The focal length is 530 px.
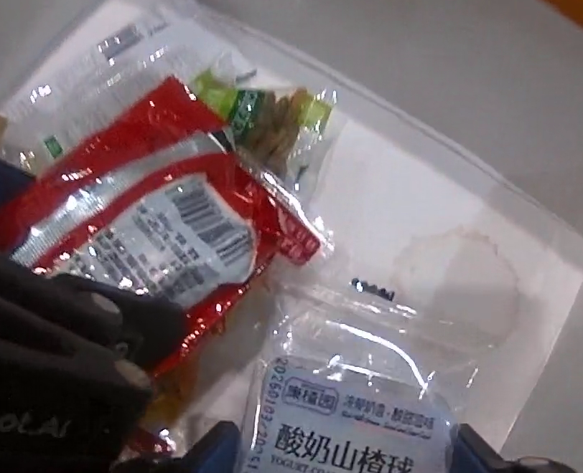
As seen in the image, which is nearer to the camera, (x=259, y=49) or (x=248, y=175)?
(x=248, y=175)

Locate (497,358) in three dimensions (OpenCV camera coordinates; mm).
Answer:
(85, 49, 206)

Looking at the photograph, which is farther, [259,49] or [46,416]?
[259,49]

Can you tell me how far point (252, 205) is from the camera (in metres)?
0.162

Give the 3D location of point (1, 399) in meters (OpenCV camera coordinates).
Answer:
(-0.040, 0.021, 0.063)

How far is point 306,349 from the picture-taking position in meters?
0.203

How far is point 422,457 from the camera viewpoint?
0.388ft

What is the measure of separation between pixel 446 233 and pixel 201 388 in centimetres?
11.9

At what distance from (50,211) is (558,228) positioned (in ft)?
0.670

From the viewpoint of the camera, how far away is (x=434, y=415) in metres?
0.122

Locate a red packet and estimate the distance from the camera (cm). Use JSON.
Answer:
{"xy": [153, 205], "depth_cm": 14.8}

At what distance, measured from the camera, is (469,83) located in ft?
0.628

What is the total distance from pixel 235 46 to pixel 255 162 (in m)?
0.084

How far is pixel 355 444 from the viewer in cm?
12.1

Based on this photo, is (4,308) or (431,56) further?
(431,56)

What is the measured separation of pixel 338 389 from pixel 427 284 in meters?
0.101

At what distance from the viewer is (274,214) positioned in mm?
168

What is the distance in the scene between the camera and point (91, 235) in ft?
0.469
